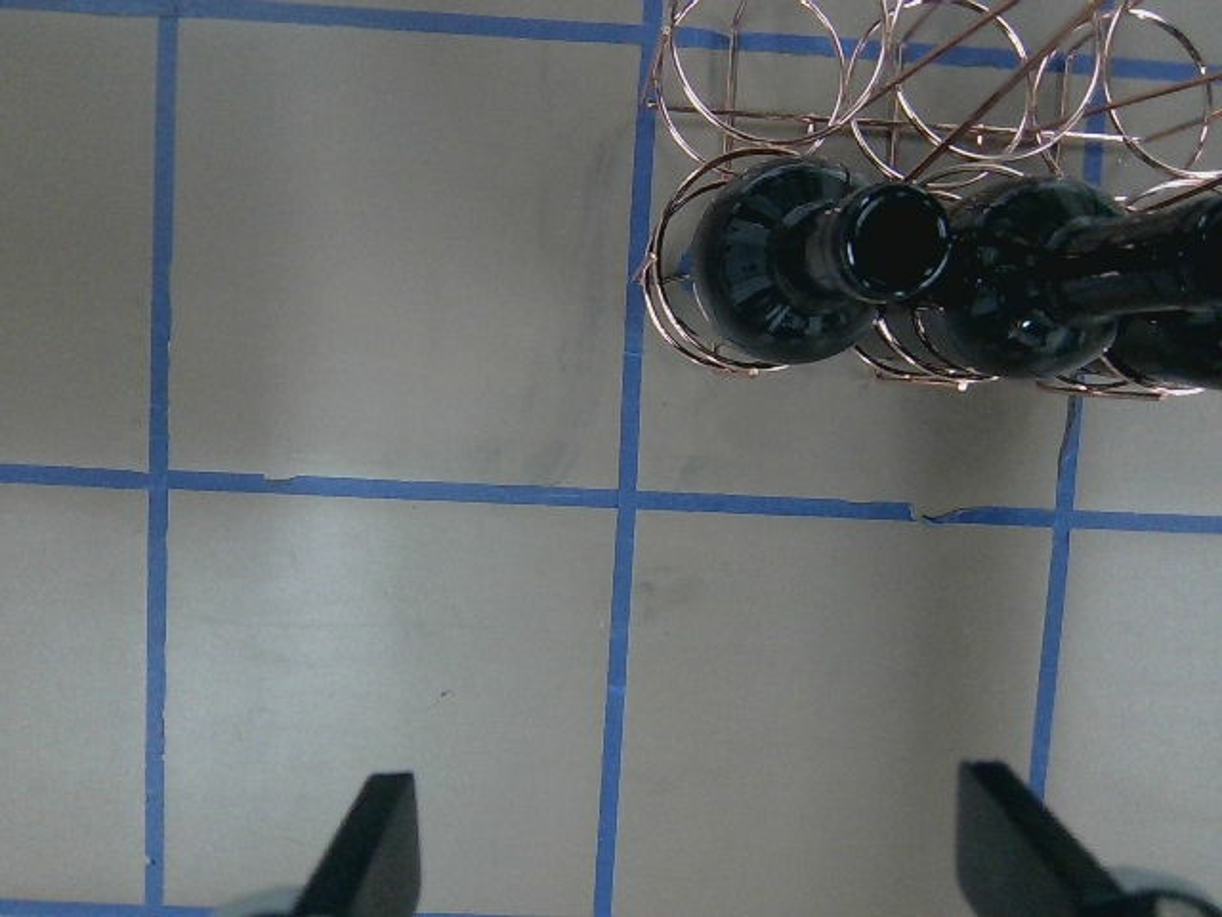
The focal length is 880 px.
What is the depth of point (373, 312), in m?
0.454
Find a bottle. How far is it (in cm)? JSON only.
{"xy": [804, 247], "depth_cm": 24.9}
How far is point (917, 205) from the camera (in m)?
0.208
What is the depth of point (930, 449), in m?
0.470
